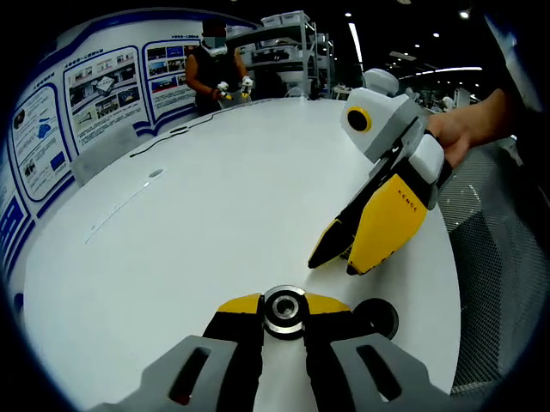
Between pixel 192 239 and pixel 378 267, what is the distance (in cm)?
21.6

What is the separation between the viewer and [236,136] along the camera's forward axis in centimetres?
51.8

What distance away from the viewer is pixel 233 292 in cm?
15.3

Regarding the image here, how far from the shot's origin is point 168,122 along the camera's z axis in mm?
1801

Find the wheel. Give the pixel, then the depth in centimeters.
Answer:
(285,312), 12.1 centimeters

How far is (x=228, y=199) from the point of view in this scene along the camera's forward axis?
0.26 metres

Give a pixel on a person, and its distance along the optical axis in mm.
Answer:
(216, 64), 1040 mm

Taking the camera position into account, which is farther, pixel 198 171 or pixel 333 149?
pixel 333 149

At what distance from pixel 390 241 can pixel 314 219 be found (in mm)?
145

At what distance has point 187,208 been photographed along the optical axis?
0.838 ft

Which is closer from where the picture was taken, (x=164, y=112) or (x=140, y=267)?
(x=140, y=267)

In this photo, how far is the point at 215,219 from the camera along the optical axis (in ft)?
0.76

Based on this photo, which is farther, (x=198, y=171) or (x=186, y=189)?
(x=198, y=171)

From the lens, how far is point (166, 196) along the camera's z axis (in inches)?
11.35

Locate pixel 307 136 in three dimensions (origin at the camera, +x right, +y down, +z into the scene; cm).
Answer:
(7.5, -20.2, 46.7)

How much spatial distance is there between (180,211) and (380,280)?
279 mm

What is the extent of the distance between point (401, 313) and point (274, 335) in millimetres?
115

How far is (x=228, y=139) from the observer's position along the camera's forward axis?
50.7 cm

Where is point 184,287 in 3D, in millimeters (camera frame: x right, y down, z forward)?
(-98, 78, 155)
